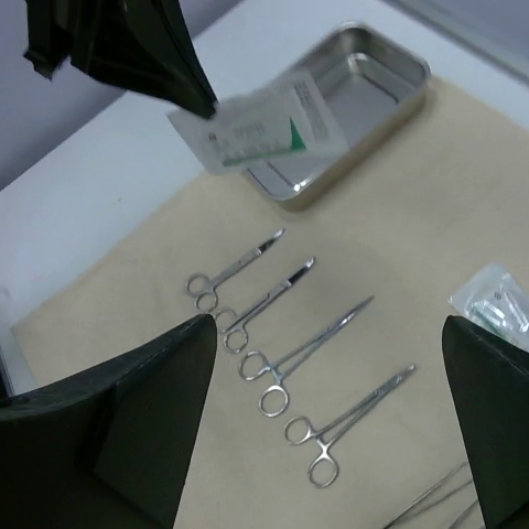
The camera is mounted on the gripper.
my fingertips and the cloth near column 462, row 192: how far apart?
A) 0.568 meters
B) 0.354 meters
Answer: B
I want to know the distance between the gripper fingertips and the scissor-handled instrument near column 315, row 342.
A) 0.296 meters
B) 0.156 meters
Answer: A
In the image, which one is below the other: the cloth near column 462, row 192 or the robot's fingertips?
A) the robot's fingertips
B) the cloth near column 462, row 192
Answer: A
